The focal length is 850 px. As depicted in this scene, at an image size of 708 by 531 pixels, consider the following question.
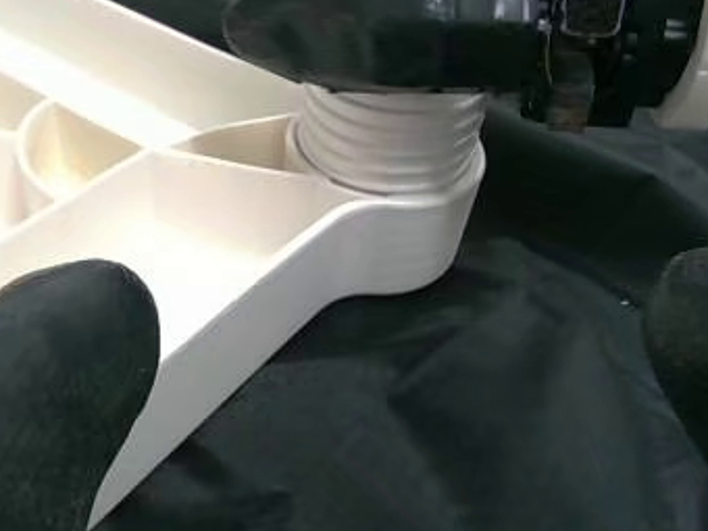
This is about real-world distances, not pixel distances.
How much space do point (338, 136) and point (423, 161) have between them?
2.1 cm

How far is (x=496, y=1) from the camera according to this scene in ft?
0.56

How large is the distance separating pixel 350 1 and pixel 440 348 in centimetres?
8.9

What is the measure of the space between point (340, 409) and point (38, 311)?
117 mm

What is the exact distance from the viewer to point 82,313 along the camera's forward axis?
3.35 inches

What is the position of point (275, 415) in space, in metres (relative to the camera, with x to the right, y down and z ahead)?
(-0.017, 0.033, 0.188)

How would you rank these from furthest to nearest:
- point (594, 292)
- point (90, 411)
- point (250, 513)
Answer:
point (594, 292), point (250, 513), point (90, 411)

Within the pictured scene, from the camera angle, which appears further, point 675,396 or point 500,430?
point 500,430

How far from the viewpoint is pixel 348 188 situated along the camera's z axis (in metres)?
0.21

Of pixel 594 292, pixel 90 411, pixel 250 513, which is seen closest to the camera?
pixel 90 411

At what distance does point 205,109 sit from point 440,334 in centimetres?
9.0

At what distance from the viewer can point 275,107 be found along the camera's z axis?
0.23m

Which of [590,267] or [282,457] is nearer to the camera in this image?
[282,457]

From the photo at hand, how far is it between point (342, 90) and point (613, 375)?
9.5 cm

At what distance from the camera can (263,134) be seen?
220mm

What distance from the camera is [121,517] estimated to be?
0.539ft

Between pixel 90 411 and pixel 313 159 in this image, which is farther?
pixel 313 159

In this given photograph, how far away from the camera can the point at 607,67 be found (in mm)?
181

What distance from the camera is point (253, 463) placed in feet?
0.58

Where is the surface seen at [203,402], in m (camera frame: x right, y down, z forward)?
(-0.030, 0.027, 0.168)

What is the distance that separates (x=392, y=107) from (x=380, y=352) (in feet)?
0.20

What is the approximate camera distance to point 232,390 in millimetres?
180

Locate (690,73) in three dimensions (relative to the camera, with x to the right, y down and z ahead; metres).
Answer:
(0.071, -0.041, 0.181)
